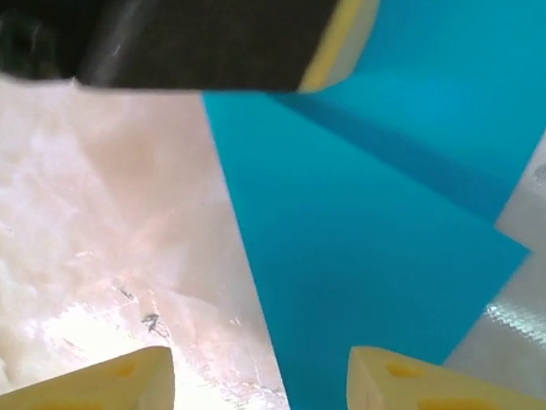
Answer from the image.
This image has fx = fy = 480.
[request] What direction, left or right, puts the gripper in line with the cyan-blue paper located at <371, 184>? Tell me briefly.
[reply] It's right for the cyan-blue paper located at <371, 184>.
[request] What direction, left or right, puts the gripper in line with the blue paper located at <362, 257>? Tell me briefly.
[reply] It's right for the blue paper located at <362, 257>.
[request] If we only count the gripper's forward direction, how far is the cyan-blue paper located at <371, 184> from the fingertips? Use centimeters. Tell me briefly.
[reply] The cyan-blue paper located at <371, 184> is 5.9 centimeters ahead.
